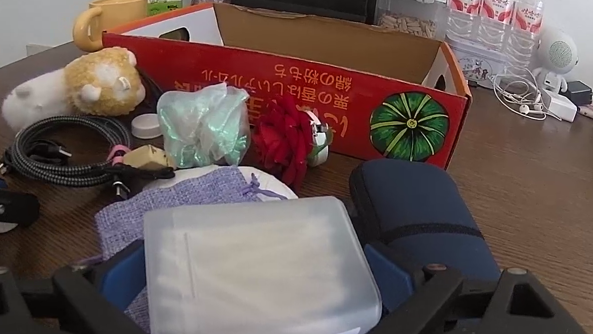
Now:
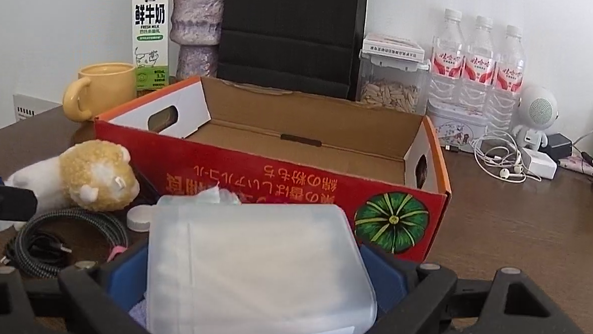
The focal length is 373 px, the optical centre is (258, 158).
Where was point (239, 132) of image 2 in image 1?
hidden
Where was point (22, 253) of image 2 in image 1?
[20, 156]
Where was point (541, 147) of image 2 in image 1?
[561, 91]
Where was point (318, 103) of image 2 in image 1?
[333, 27]
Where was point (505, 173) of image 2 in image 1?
[525, 109]
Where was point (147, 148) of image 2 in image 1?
[155, 56]
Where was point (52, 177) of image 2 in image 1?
[56, 87]
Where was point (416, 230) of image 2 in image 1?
[435, 137]
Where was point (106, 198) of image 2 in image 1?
[109, 99]
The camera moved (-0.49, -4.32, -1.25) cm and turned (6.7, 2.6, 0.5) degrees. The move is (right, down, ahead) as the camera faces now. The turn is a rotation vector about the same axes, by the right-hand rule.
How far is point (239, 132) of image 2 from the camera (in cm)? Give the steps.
In image 1: hidden, so can't triangulate
Estimated depth ≈ 52.4 cm
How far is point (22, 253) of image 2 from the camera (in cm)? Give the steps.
In image 1: (20, 156)
Lens distortion: too large to triangulate
Estimated depth ≈ 21.2 cm
